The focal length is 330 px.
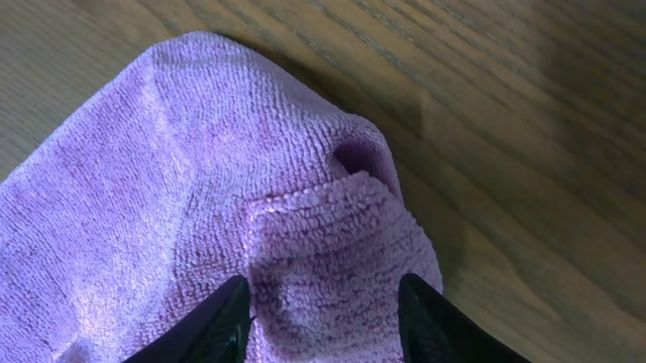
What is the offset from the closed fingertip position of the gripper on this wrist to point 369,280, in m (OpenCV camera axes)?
(0.015, -0.004, 0.004)

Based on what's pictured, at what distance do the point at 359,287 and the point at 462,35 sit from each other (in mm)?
124

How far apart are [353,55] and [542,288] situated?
0.460 feet

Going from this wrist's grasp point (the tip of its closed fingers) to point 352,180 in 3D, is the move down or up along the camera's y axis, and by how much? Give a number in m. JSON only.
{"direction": "up", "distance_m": 0.035}

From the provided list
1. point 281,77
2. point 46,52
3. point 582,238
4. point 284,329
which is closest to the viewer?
point 284,329

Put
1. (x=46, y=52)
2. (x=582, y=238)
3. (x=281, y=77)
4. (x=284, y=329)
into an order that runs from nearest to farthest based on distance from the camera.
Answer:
(x=284, y=329) < (x=281, y=77) < (x=582, y=238) < (x=46, y=52)

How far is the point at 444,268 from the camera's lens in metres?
0.155

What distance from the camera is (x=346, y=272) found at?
97mm

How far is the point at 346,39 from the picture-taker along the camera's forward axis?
0.156 metres

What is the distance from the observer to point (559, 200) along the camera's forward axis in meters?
0.148

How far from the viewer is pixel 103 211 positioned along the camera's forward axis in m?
0.152

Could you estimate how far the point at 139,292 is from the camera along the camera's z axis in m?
0.145

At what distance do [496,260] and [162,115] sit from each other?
164 millimetres

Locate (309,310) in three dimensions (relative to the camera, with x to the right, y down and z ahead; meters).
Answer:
(-0.003, 0.038, 0.096)

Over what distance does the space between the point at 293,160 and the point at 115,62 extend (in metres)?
0.130

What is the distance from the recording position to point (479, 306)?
154mm

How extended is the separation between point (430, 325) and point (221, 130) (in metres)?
0.095

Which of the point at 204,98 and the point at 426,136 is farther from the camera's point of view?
the point at 426,136

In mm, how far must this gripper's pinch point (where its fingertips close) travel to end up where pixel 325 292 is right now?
3

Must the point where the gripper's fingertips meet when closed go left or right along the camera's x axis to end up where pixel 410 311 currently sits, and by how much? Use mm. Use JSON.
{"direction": "right", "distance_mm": 21}

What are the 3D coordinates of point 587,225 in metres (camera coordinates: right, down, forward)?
(0.122, 0.021, 0.148)

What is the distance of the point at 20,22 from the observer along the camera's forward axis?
172 mm

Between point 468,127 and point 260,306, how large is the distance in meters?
0.119

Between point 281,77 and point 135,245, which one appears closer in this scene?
point 281,77

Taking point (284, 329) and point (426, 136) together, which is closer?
point (284, 329)

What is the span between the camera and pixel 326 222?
95 millimetres

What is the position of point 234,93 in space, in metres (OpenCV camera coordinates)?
(-0.032, -0.032, 0.122)
